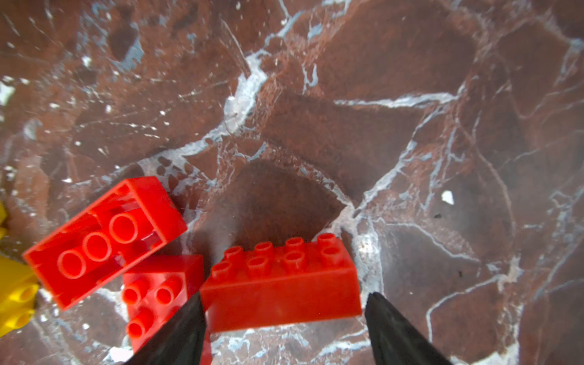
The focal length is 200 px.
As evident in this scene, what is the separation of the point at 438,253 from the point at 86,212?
17.1cm

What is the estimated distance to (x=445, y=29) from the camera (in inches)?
3.80

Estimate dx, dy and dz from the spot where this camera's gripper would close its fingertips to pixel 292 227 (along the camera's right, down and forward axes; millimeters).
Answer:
(5, -28, 17)

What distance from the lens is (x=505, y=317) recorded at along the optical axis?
0.360 ft

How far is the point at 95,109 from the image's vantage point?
0.110 m

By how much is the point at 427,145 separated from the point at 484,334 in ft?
0.334

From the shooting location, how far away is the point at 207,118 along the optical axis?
0.107m

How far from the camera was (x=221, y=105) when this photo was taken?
0.106m

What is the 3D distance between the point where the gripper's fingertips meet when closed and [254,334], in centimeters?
4.3

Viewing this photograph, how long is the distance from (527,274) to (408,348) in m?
0.099

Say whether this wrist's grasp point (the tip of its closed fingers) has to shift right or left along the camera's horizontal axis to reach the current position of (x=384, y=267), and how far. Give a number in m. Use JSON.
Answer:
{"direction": "right", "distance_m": 0.055}

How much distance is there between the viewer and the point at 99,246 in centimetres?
9.7

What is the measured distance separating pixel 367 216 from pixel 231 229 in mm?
73

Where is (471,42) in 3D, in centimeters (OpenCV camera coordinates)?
(8.8, -6.2, 9.6)

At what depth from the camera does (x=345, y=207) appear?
10.8cm

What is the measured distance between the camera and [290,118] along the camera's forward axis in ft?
0.344

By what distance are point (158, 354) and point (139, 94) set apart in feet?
0.359

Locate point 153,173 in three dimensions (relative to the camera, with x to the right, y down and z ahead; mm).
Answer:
(-71, -5, 112)

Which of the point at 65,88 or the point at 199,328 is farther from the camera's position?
the point at 65,88

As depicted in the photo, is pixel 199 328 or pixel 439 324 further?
pixel 439 324

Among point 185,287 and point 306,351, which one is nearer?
point 185,287

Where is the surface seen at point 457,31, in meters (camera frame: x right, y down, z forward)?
(0.081, -0.067, 0.096)

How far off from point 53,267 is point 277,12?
158 millimetres

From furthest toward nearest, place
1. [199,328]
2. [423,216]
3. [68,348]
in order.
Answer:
1. [68,348]
2. [423,216]
3. [199,328]

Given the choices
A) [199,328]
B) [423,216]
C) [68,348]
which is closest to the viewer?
[199,328]

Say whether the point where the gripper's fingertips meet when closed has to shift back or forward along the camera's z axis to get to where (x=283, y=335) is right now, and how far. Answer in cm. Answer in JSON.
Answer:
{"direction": "forward", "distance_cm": 2.4}

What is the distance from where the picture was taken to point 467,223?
0.106 metres
